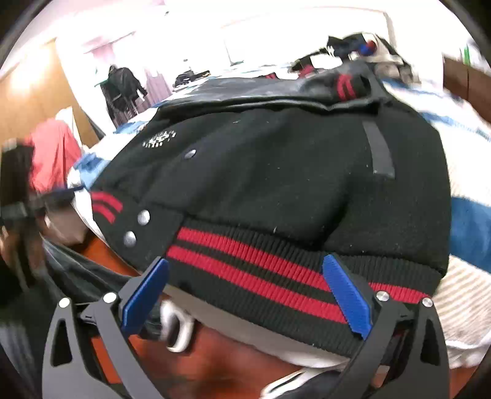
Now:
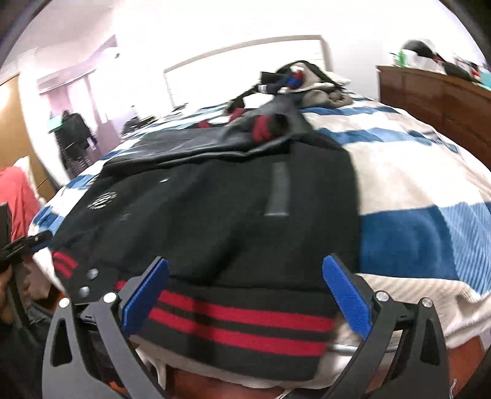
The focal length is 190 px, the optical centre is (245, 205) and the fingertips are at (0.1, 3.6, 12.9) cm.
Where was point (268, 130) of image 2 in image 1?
[351, 88]
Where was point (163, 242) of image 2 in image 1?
[245, 185]
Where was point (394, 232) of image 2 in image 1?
[474, 222]
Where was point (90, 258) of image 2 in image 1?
[141, 201]
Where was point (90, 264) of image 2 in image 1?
[140, 208]
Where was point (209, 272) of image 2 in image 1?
[313, 230]
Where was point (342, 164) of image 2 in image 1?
[433, 138]
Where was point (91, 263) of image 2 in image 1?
[142, 206]
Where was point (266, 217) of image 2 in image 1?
[375, 175]
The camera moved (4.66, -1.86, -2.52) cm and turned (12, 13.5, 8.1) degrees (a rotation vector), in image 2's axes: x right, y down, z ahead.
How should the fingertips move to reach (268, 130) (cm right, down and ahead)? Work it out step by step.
Same point in image 1: (351, 88)
Lens distortion: too large to triangulate
Depth by eye ≈ 31.9 cm
Right of the camera ≈ 3.9 cm
Down from the camera ≈ -13.3 cm
Offset = (right, down, depth) - fingertips = (3.9, -13.3, 31.9) - (0.1, 3.6, 12.9) = (3.8, -16.9, 19.0) cm
Is that point where the fingertips would close? no
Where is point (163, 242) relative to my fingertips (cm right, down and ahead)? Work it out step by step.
Same point in image 1: (245, 185)
Lens distortion: too large to triangulate
Depth by eye ≈ 17.1 cm
Right of the camera ≈ -8.1 cm
Down from the camera ≈ 3.6 cm
Offset = (right, down, depth) - fingertips = (-8.1, 3.6, 17.1) - (0.1, 3.6, 12.9) = (-8.2, 0.0, 4.2) cm
Is that point where the fingertips would close? no
